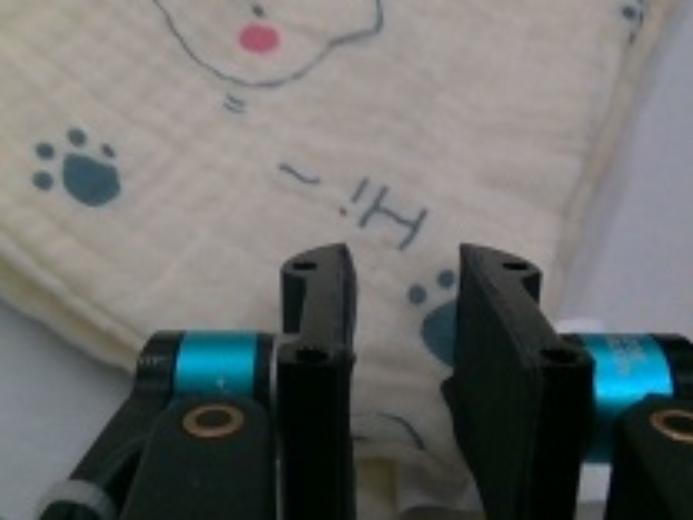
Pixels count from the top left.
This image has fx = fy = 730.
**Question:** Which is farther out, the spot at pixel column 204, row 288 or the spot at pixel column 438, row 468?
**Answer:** spot at pixel column 204, row 288

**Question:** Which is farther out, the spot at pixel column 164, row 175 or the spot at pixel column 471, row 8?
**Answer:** spot at pixel column 471, row 8

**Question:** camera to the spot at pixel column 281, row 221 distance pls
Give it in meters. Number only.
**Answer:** 0.133

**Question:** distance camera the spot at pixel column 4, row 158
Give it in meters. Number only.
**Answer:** 0.122

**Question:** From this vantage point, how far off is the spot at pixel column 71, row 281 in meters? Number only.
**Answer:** 0.119

